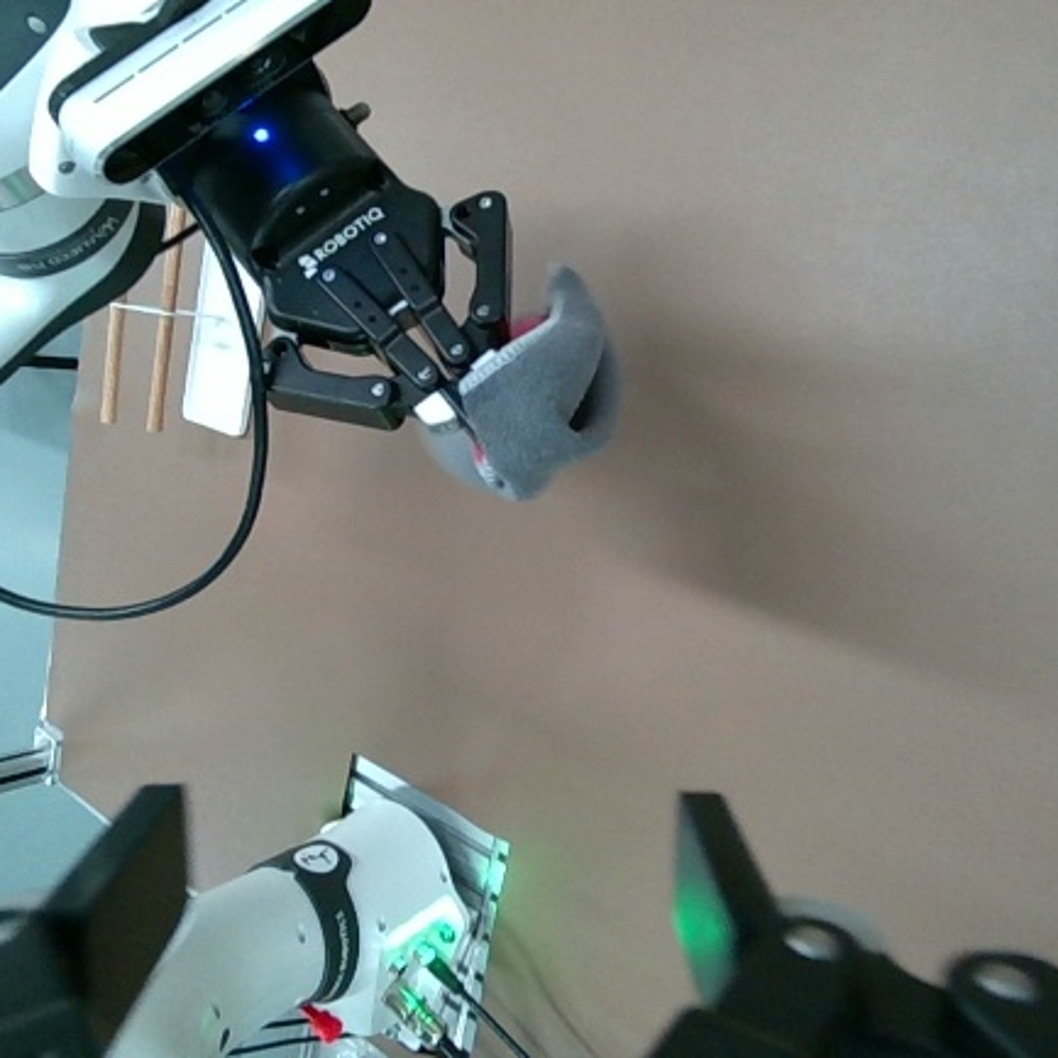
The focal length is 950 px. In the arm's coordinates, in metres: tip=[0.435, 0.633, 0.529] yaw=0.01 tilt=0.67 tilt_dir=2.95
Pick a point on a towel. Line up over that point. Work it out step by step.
Towel: pixel (533, 404)
Going straight down, the gripper lands at: (1005, 567)
Offset right in the picture ≈ -0.120 m
Offset up in the picture ≈ 0.090 m
Picture right, in the arm's axes = (cos(yaw), sin(yaw)) = (cos(0.01), sin(0.01)) = (1.000, 0.010)
Picture up, in the arm's axes = (-sin(yaw), cos(yaw)) = (-0.010, 1.000)
Move = offset right × picture right + offset up × picture up = -0.120 × (1.000, 0.010) + 0.090 × (-0.010, 1.000) = (-0.121, 0.089) m
Goal = tip + move = (0.435, 0.633) + (-0.121, 0.089) = (0.314, 0.722) m
Distance to move = √((-0.121)² + 0.089²) = 0.150 m
Already lined up (within 0.02 m)? 0.150 ≥ 0.02, so no
